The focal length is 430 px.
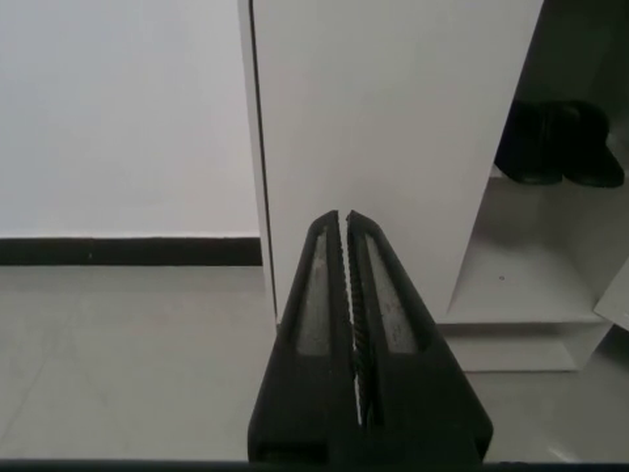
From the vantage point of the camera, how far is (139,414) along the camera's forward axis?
1.988ft

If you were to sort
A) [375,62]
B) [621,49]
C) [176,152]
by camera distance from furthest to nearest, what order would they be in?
[176,152]
[621,49]
[375,62]

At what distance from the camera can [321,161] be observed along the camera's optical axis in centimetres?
40.3

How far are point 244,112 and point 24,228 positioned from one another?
0.467 metres

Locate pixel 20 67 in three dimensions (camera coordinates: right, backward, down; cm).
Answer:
(-40.7, -59.0, -23.3)

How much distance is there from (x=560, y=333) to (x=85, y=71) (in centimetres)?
81.1

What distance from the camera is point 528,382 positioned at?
658 mm

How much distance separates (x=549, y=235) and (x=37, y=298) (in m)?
0.879

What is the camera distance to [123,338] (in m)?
0.696

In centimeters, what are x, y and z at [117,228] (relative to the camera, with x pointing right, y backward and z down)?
(-35.2, -76.2, -1.3)

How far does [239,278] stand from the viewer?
0.786 meters

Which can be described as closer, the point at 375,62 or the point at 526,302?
the point at 375,62

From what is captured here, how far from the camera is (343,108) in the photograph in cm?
37.0

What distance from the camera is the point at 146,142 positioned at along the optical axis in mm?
662

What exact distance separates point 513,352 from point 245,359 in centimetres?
42.0

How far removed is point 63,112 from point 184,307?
356mm

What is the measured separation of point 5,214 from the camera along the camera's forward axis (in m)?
0.742

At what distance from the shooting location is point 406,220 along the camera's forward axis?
45.3cm

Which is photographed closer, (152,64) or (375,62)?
(375,62)

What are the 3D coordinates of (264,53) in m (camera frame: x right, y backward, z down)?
(-0.040, -0.337, -0.143)

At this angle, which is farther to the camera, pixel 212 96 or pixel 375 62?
pixel 212 96

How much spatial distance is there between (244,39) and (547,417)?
2.088ft

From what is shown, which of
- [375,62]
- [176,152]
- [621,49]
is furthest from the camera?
[176,152]
